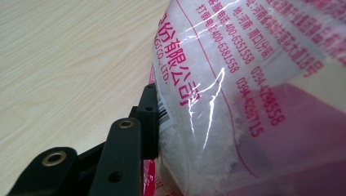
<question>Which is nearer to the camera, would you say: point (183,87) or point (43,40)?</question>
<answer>point (183,87)</answer>
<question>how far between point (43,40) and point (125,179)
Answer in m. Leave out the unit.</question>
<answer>0.240</answer>
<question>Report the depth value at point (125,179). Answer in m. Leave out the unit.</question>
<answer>0.045</answer>
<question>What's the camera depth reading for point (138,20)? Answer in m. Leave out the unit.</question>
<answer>0.218</answer>
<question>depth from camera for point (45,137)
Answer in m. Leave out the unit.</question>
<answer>0.149</answer>
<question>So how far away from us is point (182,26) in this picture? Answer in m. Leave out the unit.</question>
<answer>0.109</answer>
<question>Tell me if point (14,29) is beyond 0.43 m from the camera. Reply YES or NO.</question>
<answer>NO.</answer>
